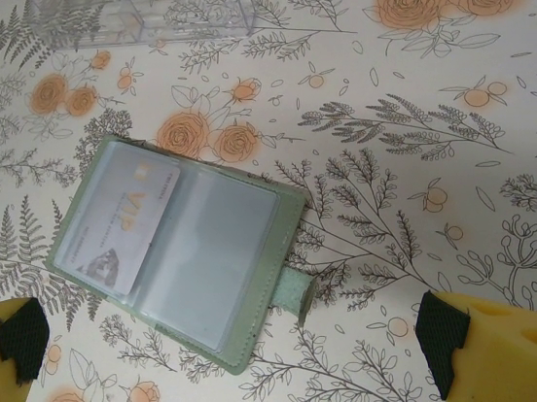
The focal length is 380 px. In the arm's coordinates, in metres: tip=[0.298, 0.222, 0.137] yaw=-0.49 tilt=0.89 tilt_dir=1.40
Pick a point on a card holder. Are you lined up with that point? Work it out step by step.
Card holder: pixel (202, 285)
Spot straight below the gripper: (314, 318)
Offset right in the image ≈ -0.061 m
Offset up in the image ≈ 0.019 m
Image right, in the arm's axes = (cos(yaw), sin(yaw)) = (cos(-0.49), sin(-0.49)) = (0.882, -0.471)
Image up, in the arm's axes = (-sin(yaw), cos(yaw)) = (0.471, 0.882)
Move = offset right × image right + offset up × image up = -0.061 × (0.882, -0.471) + 0.019 × (0.471, 0.882) = (-0.045, 0.045) m
New position = tip + move = (0.298, 0.222) + (-0.045, 0.045) = (0.253, 0.267) m
Length of the move = √((-0.045)² + 0.045²) = 0.064 m
Lined up (within 0.02 m)? 0.064 ≥ 0.02, so no
